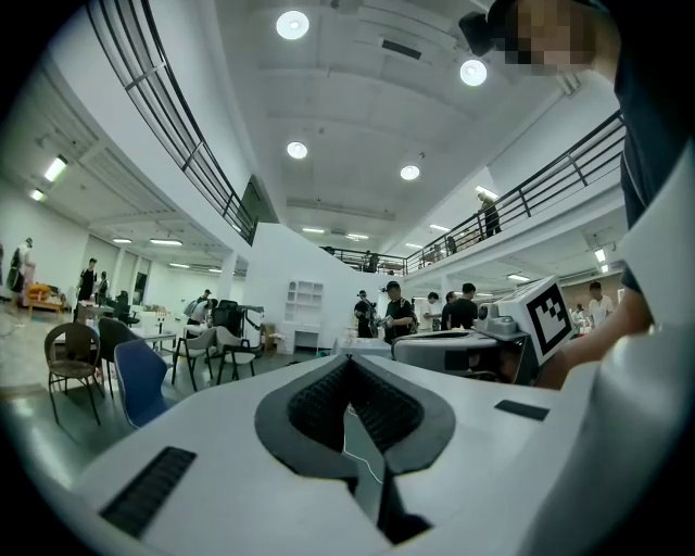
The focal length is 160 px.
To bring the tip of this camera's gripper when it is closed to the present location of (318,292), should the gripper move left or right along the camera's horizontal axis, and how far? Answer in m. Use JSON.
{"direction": "left", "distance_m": 1.053}

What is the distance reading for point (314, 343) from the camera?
5115 mm

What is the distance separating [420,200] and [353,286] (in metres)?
5.59

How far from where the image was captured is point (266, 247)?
565.2 centimetres

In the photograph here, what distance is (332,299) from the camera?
5668mm

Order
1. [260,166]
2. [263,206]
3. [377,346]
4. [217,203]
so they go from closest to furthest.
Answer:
[377,346] → [217,203] → [260,166] → [263,206]

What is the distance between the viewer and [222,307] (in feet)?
8.77

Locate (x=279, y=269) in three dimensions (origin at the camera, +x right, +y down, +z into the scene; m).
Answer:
(-2.450, -0.198, 5.491)

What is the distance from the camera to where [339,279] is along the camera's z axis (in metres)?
5.93

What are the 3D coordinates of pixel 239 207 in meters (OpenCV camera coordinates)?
(-3.806, -2.343, 4.825)

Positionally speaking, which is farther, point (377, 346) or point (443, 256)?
point (443, 256)

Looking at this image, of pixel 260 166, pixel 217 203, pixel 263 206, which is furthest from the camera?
pixel 263 206

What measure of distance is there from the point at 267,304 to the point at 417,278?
6.35 meters

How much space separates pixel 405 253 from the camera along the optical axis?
1232.8 centimetres

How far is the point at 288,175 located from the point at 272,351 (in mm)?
7242

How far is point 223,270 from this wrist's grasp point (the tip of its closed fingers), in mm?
5500

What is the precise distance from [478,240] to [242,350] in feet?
24.18

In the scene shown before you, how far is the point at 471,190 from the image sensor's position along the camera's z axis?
19.602 ft

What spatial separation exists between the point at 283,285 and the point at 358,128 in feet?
19.48

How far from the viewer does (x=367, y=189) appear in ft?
24.06

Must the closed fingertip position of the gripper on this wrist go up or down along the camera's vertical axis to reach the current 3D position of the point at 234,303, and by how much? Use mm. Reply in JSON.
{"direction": "down", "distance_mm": 515}

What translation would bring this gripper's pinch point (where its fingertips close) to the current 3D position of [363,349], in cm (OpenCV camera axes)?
(19.2, 101.9, 214.8)

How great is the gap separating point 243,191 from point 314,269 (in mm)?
3801

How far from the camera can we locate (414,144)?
15.505 feet

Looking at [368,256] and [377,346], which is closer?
[377,346]

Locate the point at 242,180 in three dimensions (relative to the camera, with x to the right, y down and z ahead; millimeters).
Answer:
(-3649, -3246, 4572)

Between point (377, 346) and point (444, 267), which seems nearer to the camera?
point (377, 346)
